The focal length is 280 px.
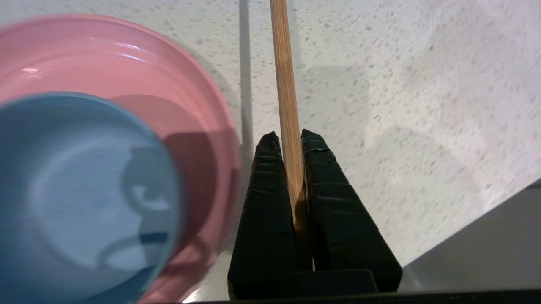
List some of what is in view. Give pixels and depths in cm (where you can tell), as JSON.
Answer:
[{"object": "chopstick", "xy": [284, 76]}, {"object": "pink plate", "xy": [185, 84], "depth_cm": 19.1}]

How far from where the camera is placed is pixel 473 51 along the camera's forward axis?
0.218 metres

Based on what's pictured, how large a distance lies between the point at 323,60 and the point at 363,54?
32 mm

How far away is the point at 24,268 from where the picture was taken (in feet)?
0.524

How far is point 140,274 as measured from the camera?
16.7cm

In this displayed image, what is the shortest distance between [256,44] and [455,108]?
6.34 inches

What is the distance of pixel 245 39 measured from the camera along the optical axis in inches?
8.34

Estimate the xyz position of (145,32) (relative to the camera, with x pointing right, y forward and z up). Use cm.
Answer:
(-8.2, 18.2, 8.2)

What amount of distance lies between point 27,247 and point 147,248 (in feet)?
0.231

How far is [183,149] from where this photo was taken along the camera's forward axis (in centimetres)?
19.2

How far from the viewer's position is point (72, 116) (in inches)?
6.40

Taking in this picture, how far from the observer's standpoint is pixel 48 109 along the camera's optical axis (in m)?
0.151

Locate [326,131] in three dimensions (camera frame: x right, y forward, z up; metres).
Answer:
(0.043, 0.204, 0.018)

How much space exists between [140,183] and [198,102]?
2.63 inches

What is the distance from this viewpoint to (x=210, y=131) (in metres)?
0.191
